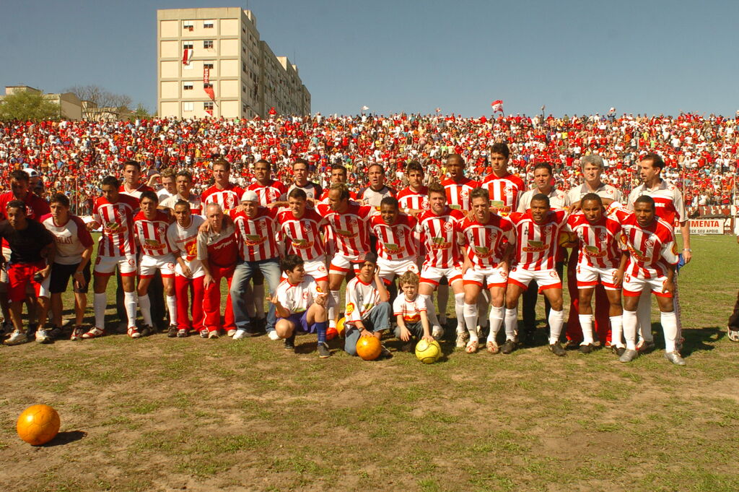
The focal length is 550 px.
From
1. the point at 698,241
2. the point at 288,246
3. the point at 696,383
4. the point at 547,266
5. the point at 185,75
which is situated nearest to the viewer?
the point at 696,383

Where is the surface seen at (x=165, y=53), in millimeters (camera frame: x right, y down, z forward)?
(-24460, -23118, 65875)

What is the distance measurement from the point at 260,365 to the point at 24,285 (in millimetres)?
3454

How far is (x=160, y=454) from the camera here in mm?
3725

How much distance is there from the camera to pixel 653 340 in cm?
644

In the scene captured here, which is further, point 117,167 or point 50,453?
point 117,167

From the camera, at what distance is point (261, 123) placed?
36750 mm

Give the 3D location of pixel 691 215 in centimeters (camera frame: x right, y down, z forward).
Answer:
(1538, -145, 2627)

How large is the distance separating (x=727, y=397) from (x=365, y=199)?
4.73 m

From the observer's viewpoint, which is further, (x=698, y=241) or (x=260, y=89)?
(x=260, y=89)

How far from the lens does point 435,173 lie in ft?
97.3

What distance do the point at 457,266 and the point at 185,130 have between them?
3280 cm

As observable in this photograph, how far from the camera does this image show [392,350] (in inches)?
255

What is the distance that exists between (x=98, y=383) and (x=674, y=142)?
3370 cm

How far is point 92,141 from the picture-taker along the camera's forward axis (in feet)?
114

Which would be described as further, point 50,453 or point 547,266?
point 547,266

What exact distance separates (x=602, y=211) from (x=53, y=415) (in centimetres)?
558

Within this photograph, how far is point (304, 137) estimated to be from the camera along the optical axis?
114 ft

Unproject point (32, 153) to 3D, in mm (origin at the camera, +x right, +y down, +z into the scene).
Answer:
(-20738, -5678, 33750)

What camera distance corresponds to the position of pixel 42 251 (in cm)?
696

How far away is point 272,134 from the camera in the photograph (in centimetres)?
3531

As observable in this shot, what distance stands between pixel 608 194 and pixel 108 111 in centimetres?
8053

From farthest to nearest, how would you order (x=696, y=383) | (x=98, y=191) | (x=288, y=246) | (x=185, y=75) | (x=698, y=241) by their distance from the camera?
(x=185, y=75) > (x=98, y=191) > (x=698, y=241) > (x=288, y=246) > (x=696, y=383)
